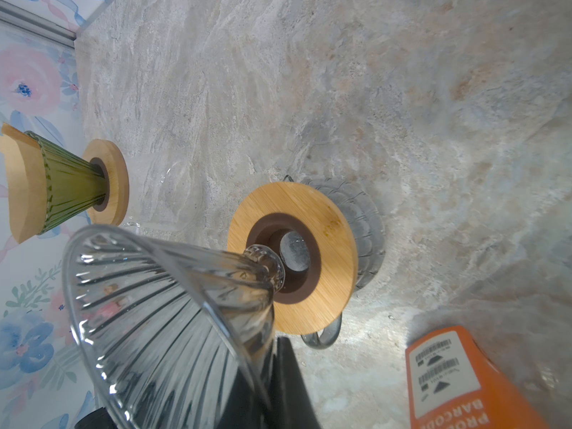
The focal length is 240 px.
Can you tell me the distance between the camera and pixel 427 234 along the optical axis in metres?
0.221

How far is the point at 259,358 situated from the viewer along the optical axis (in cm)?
7.5

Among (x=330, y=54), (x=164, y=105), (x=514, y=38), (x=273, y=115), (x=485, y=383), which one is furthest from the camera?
(x=164, y=105)

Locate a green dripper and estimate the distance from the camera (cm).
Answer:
(63,193), 21.5 cm

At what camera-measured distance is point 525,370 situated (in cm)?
19.8

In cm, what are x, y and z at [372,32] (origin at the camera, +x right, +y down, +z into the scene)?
(7.8, -15.7, 22.9)

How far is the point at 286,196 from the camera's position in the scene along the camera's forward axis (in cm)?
16.3

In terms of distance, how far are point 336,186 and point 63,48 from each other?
0.785m

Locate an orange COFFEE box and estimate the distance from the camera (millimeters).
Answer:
(454, 374), 161 millimeters

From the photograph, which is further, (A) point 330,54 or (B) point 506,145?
(A) point 330,54

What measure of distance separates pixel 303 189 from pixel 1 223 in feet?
2.318

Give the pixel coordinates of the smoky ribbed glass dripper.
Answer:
(164, 308)

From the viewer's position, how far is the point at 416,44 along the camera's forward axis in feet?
0.700

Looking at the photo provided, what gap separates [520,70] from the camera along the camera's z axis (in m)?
0.186

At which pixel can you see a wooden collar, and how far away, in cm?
(328, 238), 15.1 cm

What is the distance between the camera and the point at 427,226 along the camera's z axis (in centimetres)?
22.1

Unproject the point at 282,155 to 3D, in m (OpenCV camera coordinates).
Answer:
(-0.006, -0.065, 0.285)

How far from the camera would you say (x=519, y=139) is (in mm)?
189

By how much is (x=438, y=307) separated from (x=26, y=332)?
81.0 centimetres

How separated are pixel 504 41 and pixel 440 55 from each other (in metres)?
0.037

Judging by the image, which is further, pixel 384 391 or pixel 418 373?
pixel 384 391
